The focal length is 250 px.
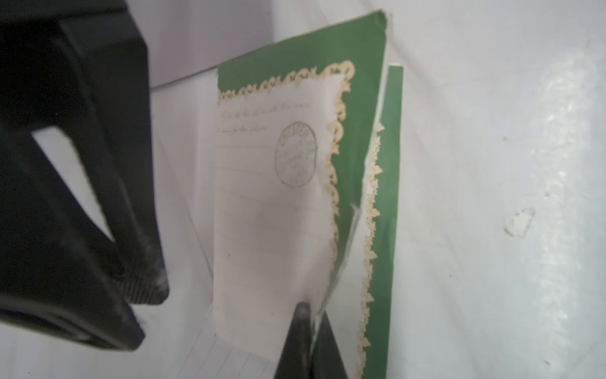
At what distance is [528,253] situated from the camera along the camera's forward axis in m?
0.087

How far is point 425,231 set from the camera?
98 millimetres

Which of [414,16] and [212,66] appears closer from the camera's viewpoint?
[414,16]

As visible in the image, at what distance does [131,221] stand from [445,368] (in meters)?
0.117

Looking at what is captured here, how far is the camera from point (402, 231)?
3.98 inches

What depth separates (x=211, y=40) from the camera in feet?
0.429

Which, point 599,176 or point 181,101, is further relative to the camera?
point 181,101

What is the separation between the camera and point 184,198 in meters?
0.138

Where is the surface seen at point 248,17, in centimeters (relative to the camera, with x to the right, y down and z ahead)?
(-2.7, -8.1, 12.3)

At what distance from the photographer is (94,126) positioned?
0.051 m

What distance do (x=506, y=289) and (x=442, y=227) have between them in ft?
0.094

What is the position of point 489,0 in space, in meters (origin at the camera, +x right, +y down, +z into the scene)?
(0.070, -0.067, 0.089)

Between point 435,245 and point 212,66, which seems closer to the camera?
point 435,245

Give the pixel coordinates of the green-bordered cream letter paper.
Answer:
(275, 206)

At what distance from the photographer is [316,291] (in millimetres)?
96

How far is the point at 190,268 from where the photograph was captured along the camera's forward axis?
0.450ft

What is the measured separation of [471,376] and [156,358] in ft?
0.503

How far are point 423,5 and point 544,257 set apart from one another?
0.099 meters
